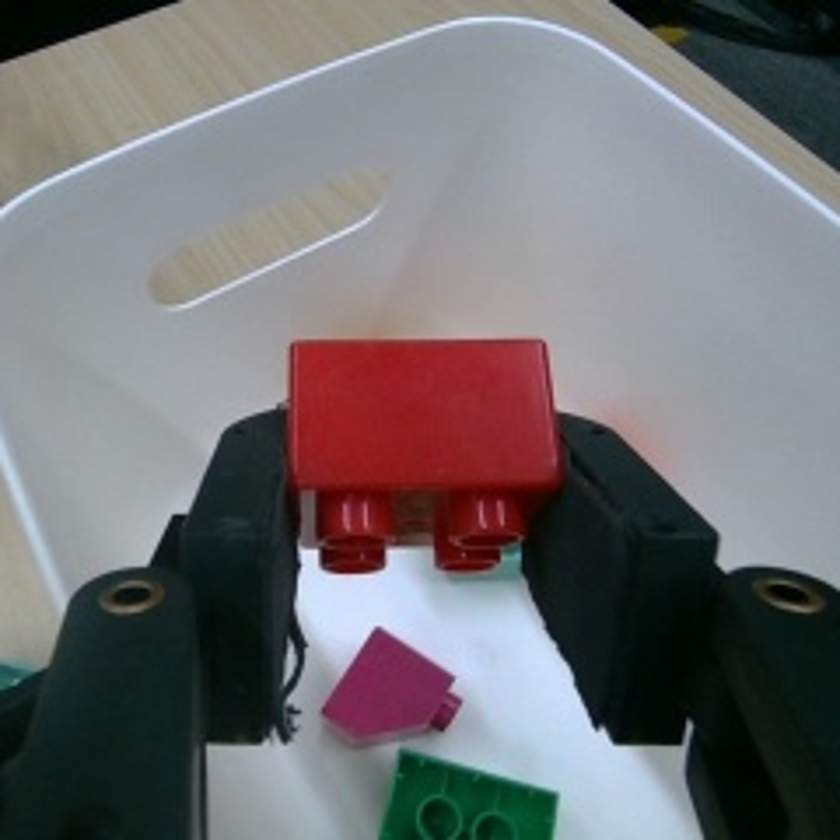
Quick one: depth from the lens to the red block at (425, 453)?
The scene depth at the red block at (425, 453) is 3.5 inches.

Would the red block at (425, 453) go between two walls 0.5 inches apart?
No.

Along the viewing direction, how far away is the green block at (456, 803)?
The camera sees the green block at (456, 803) at a depth of 8.7 inches.

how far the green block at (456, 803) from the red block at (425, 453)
As the crow flies, the green block at (456, 803) to the red block at (425, 453) is 6.7 inches.

